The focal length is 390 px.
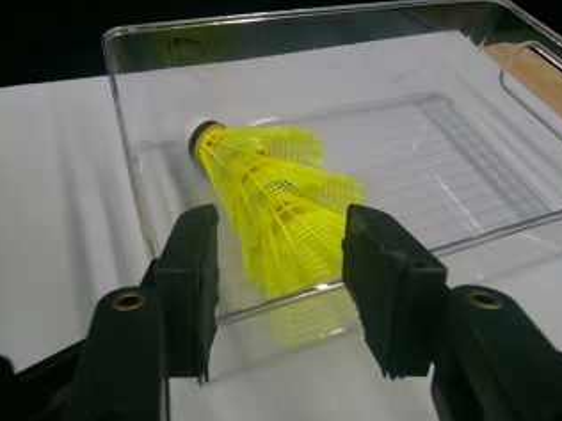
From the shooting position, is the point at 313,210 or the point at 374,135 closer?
the point at 313,210

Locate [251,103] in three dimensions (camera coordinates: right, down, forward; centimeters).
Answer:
(-2.2, -7.7, 27.7)

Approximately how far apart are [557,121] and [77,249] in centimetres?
33.5

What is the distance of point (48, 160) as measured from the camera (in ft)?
0.720

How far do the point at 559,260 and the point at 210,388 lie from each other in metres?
0.215

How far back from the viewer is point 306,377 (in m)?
0.175

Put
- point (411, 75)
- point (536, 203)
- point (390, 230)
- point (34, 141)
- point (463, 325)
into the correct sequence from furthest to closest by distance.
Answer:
point (411, 75)
point (536, 203)
point (34, 141)
point (390, 230)
point (463, 325)

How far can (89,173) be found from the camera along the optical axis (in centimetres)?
21.9

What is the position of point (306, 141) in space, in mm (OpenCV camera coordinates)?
(13, -35, 197)

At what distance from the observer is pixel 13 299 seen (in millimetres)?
170

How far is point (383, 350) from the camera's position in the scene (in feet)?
0.270

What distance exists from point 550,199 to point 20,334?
0.321m

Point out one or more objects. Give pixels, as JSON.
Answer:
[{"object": "clear tray", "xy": [130, 132]}]

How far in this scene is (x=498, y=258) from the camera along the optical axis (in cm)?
18.4

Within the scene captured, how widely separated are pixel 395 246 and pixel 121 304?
5.5 centimetres

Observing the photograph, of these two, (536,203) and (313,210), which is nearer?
(313,210)

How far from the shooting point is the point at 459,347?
67mm

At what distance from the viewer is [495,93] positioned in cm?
33.8
